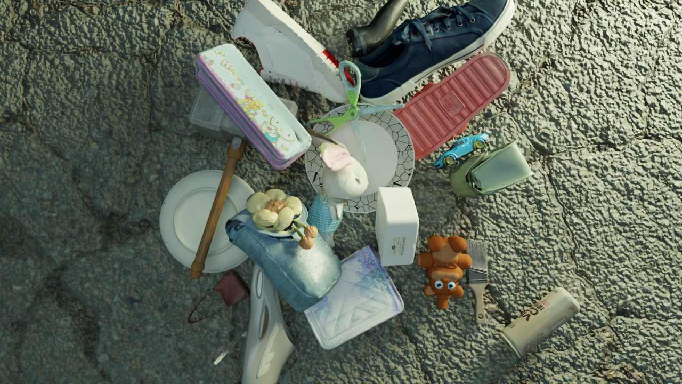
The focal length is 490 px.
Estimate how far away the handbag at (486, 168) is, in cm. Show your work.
Edges: (452, 188), (524, 157)
Real size ≈ 13.0 cm
Size in the image = √((524 - 452)² + (188 - 157)²) = 78 px
Depth = focal length × real size / size in the image = 490 × 13.0 / 78 = 81.7 cm
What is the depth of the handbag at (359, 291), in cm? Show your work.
Edges: (307, 320), (389, 276)
Real size ≈ 16.0 cm
Size in the image = √((389 - 307)² + (320 - 276)²) = 93 px
Depth = focal length × real size / size in the image = 490 × 16.0 / 93 = 84.3 cm
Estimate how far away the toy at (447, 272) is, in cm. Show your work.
Edges: (440, 235), (440, 308)
Real size ≈ 12.5 cm
Size in the image = 308 - 235 = 73 px
Depth = focal length × real size / size in the image = 490 × 12.5 / 73 = 83.9 cm
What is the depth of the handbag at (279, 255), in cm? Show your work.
Edges: (247, 200), (330, 290)
Real size ≈ 19.1 cm
Size in the image = √((330 - 247)² + (290 - 200)²) = 122 px
Depth = focal length × real size / size in the image = 490 × 19.1 / 122 = 76.7 cm
